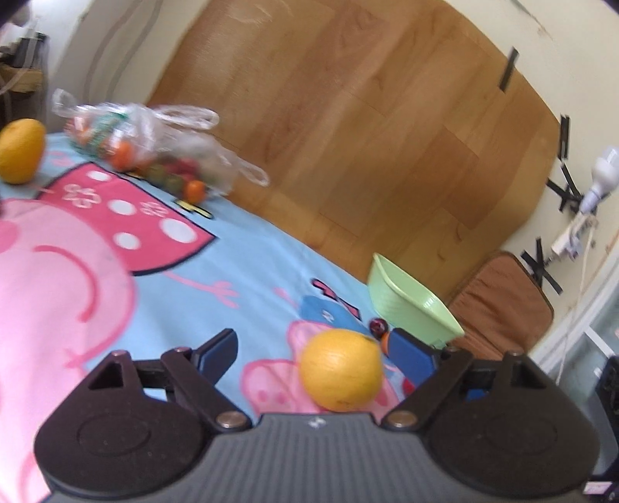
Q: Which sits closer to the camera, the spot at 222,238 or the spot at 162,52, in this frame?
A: spot at 222,238
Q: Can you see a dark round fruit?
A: yes
